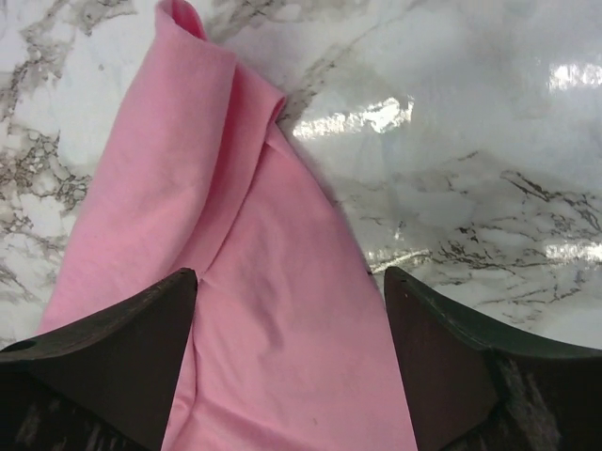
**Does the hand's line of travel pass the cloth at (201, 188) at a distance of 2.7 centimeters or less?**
No.

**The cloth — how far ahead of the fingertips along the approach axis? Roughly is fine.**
Around 5 centimeters forward.

